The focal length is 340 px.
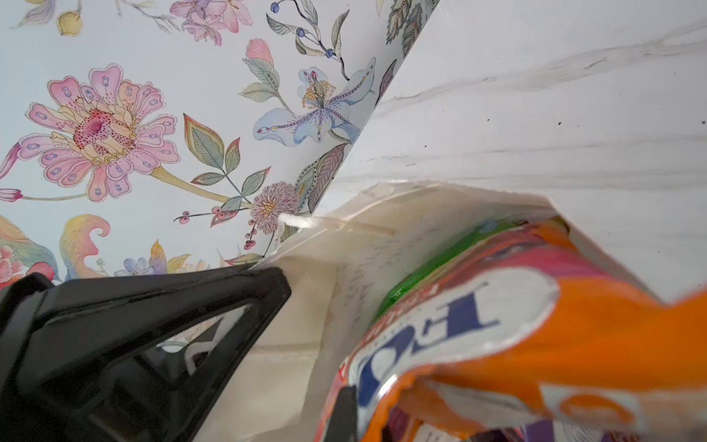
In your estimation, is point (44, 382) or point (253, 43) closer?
point (44, 382)

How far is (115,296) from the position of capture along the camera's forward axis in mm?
120

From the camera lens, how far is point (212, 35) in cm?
42.6

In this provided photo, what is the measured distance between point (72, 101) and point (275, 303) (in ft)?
1.292

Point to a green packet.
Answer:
(428, 269)

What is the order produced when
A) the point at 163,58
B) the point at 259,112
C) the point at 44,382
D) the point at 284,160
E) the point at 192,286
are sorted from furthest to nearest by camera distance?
the point at 284,160, the point at 259,112, the point at 163,58, the point at 192,286, the point at 44,382

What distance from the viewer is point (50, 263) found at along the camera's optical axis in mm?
433

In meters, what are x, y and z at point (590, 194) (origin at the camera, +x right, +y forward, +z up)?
(0.231, 0.331, 0.024)

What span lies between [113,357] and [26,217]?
0.421 meters

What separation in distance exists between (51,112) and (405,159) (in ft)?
1.362

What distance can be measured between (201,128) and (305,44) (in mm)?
186

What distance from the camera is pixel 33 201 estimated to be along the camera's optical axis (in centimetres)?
39.5

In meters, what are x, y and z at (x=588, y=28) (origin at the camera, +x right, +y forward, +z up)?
(0.267, 0.381, 0.203)

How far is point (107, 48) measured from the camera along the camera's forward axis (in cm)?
37.4

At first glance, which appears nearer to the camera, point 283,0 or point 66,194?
point 66,194

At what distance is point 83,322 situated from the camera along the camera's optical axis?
11.2 centimetres

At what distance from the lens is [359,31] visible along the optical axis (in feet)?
1.765

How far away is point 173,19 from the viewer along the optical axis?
0.396 metres
